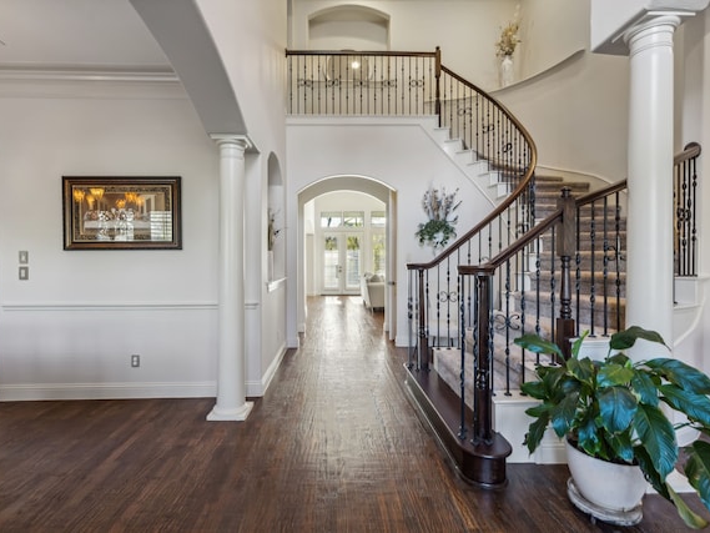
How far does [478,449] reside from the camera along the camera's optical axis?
2.22m

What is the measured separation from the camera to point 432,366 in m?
3.93

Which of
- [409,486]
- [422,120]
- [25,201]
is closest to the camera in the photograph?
[409,486]

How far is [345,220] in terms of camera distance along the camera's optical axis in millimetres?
12925

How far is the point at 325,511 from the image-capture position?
1.95 meters

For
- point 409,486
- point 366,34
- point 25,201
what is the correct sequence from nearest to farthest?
point 409,486
point 25,201
point 366,34

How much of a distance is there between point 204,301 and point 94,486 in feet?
5.55

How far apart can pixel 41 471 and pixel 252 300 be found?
1845 mm

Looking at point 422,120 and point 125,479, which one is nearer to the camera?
point 125,479

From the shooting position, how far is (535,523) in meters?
1.87

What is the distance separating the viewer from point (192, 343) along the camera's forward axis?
11.7 ft

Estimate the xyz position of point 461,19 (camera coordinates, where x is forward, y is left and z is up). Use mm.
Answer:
(7244, -1990, 4662)

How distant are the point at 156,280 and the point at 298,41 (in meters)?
5.87

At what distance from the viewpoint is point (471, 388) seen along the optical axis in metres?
2.92

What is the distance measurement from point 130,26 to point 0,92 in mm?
1668

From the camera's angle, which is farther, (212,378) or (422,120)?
(422,120)

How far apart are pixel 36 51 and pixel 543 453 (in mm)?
4888

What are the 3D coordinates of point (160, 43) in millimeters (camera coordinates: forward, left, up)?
(2196, 1142, 1308)

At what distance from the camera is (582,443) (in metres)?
1.82

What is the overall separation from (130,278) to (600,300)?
4062 mm

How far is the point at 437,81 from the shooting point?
18.8 feet

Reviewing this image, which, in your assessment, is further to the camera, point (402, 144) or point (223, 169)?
point (402, 144)

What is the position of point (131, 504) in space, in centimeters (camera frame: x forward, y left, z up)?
(198, 119, -126)
